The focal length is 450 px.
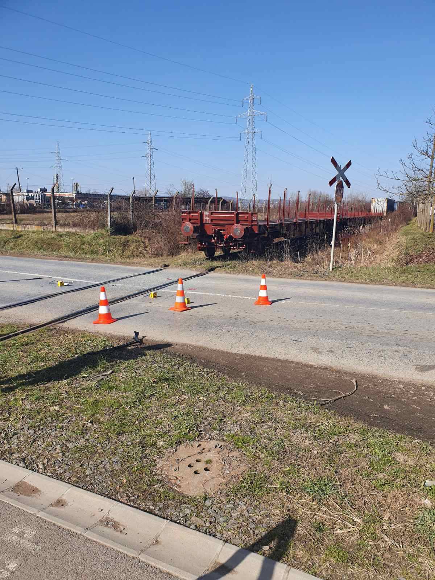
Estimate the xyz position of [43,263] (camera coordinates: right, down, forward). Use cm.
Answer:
(-624, -96, 1602)

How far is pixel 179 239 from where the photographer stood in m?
19.7

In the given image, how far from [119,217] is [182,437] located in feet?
63.1

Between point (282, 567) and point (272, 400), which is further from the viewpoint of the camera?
point (272, 400)

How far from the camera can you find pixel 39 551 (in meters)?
2.65

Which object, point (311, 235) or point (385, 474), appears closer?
point (385, 474)

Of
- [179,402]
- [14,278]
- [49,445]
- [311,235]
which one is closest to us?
[49,445]

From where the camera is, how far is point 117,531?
9.16ft

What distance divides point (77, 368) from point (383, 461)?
11.9 feet

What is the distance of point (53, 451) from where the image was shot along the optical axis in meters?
3.66

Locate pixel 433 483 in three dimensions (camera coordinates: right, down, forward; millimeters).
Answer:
(1517, 1359, 3129)

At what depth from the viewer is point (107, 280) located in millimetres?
12328

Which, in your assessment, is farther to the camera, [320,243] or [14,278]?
[320,243]

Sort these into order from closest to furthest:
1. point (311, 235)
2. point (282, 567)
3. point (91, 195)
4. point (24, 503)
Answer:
point (282, 567), point (24, 503), point (311, 235), point (91, 195)

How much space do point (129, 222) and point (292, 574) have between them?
67.5ft

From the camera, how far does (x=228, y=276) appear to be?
13.4 metres

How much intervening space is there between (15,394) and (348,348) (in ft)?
14.3

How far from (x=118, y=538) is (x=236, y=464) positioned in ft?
3.41

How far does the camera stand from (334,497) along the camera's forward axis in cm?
303

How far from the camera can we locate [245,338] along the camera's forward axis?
22.6 feet

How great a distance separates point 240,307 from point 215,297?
3.97ft

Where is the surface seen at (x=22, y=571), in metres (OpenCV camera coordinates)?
(-1.10, 1.59, 2.52)

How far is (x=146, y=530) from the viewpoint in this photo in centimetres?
278
